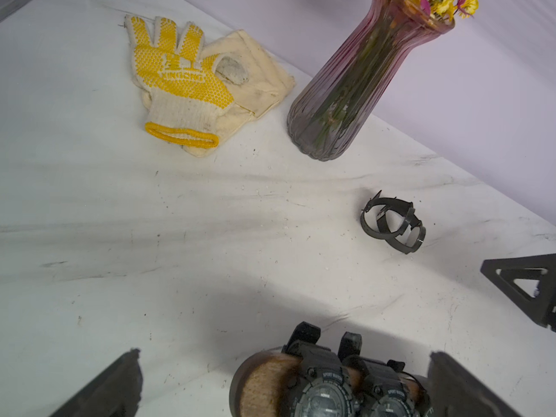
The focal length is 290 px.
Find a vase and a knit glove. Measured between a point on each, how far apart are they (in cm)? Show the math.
Vase: pixel (333, 106), depth ≈ 37.2 cm
Knit glove: pixel (191, 97), depth ≈ 34.1 cm
Offset in the image plane ≈ 17.3 cm
Depth offset = 37.2 − 34.1 = 3.1 cm
Distance = √(offset in the image plane² + depth offset²) = √(17.3² + 3.1²) = 17.6 cm
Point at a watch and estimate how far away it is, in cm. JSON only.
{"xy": [318, 404], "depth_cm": 18.2}
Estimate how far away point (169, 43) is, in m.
0.382
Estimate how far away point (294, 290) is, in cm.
31.9
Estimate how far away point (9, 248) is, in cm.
22.5
